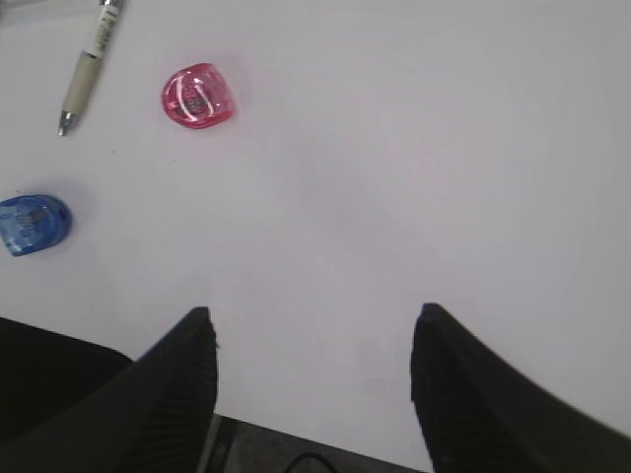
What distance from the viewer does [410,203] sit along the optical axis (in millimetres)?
330

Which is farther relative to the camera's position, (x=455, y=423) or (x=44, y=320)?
(x=44, y=320)

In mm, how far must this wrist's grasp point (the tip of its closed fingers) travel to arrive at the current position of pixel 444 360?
36

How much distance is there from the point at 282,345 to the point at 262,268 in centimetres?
5.5

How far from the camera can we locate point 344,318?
33.4cm

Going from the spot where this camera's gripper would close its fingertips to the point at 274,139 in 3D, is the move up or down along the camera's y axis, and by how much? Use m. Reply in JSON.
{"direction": "up", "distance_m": 0.078}

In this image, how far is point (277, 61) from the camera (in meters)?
0.320

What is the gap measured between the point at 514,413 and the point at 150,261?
0.952ft

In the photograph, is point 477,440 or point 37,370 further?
point 37,370

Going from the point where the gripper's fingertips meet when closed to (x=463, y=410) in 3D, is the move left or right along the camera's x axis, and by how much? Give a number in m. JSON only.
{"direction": "right", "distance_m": 0.027}

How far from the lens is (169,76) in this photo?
0.318 metres

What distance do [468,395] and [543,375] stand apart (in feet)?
0.984

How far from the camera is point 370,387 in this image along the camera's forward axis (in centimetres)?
33.9

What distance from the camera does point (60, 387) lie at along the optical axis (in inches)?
13.24

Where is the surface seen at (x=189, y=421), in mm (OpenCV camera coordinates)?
(-25, 40, 96)

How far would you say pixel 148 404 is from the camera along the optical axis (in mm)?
76

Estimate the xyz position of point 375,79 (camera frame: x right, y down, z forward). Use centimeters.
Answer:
(3.9, -9.2, 32.4)

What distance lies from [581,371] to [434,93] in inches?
8.68

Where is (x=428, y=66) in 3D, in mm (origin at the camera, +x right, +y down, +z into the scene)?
(74, -101, 325)

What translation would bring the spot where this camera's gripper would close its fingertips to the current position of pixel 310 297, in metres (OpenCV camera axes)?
(-0.004, 0.029, 0.211)

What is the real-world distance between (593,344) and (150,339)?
1.006ft

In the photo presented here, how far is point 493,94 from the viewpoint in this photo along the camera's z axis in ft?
1.073

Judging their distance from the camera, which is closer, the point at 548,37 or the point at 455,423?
the point at 455,423

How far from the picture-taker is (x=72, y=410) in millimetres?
77

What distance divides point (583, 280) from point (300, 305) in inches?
7.73
